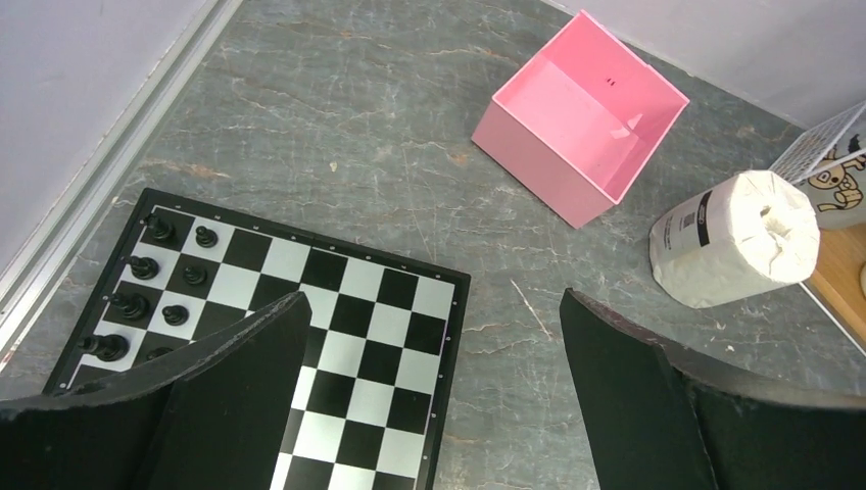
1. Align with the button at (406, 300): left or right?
Button not visible.
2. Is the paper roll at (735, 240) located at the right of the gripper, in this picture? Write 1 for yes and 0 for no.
1
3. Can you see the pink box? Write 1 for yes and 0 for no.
1
